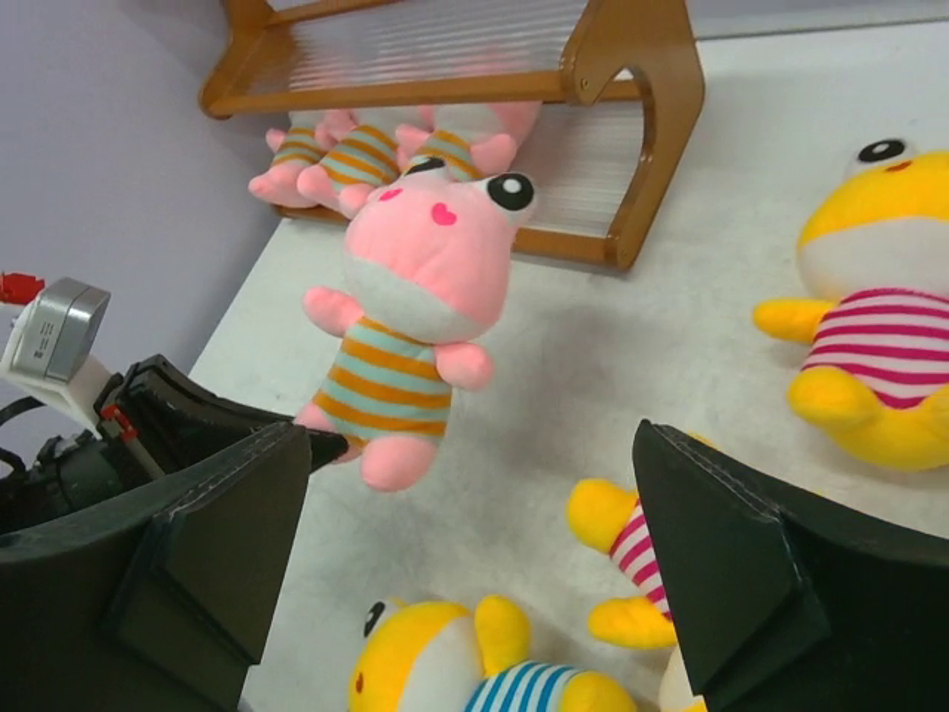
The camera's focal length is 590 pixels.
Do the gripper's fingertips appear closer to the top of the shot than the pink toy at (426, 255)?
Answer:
no
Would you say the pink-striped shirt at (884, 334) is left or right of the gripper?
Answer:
right
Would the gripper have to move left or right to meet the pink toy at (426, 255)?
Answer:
left
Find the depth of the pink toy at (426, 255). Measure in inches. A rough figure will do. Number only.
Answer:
12
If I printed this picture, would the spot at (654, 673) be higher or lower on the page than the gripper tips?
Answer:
lower
